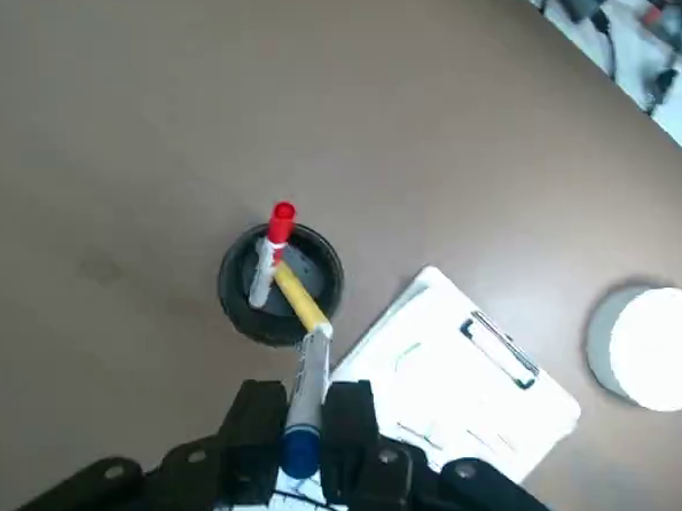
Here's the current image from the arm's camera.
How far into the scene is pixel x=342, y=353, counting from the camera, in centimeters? It's 42.0 cm away.
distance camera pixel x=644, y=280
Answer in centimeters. Close to 46.0 cm.
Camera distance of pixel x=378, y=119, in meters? About 0.423 m from the camera.
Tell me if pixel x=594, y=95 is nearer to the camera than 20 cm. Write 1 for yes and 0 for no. 0
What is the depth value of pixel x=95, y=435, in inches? Pixel x=95, y=435 sits about 15.4 in away.
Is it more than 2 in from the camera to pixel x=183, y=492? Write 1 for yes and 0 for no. 1
